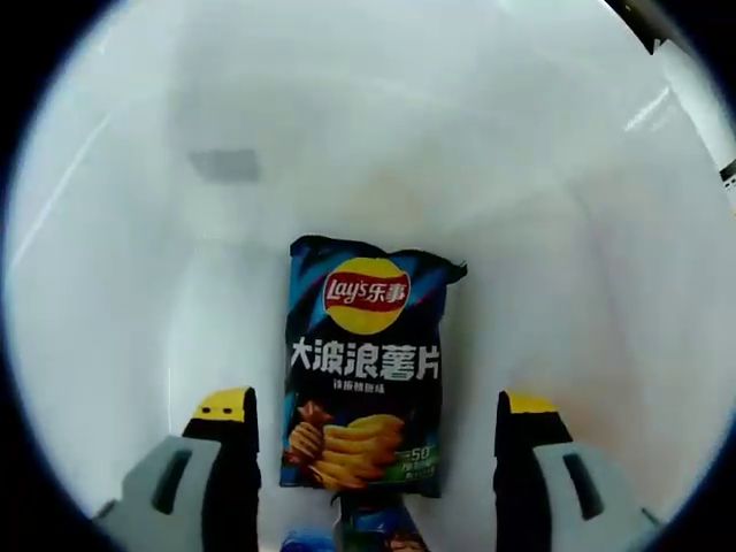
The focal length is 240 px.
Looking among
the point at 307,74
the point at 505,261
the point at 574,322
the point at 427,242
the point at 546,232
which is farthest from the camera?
the point at 427,242

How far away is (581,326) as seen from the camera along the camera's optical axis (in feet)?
0.26

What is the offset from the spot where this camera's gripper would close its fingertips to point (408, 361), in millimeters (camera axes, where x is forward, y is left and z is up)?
(5, -6, 6)

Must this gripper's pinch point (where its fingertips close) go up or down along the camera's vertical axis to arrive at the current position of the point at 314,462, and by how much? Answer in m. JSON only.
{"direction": "down", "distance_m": 0.068}

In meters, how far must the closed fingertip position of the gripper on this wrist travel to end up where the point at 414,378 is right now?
0.01

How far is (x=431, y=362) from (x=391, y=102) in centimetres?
13.4

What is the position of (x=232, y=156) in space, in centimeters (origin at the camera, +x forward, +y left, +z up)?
(10.1, 7.8, 6.4)

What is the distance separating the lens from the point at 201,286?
0.17 metres

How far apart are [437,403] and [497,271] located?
0.299 feet

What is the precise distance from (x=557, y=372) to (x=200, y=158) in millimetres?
216

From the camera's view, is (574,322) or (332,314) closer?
(574,322)

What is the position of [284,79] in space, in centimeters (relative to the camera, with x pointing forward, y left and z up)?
(6.4, 3.5, 7.4)

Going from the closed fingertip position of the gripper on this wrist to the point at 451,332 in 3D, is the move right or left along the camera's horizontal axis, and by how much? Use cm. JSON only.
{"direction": "right", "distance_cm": 4.3}

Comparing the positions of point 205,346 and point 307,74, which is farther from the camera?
point 205,346

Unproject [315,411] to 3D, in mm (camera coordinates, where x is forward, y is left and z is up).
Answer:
(130, 39, -84)

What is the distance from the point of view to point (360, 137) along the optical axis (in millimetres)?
93

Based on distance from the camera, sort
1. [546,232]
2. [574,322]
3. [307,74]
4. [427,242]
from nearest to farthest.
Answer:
[307,74] < [574,322] < [546,232] < [427,242]

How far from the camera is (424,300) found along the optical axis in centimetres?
14.4

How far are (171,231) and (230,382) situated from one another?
13.2 centimetres

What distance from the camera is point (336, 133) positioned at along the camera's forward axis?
0.09 meters

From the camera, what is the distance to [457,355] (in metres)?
0.16

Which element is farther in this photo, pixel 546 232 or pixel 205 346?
pixel 205 346

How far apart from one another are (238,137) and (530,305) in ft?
0.57

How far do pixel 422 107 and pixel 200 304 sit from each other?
8.50 inches

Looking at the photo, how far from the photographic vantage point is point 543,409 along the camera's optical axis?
0.225 feet

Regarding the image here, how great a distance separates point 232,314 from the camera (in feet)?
0.57

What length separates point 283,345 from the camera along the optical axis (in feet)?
0.58
